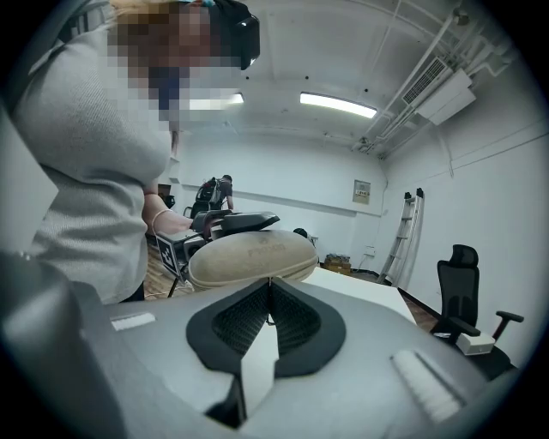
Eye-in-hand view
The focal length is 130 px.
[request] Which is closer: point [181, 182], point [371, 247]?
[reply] point [371, 247]
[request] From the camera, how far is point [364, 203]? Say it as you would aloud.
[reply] two hundred fifty-four centimetres
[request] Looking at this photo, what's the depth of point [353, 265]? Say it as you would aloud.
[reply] two hundred fifty-three centimetres
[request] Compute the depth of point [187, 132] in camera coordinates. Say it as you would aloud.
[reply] two hundred ninety-two centimetres
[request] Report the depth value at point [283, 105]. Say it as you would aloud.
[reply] two hundred three centimetres
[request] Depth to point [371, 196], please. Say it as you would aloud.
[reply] two hundred fifty-two centimetres
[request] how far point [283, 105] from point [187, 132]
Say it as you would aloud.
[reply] two hundred seventy-six centimetres
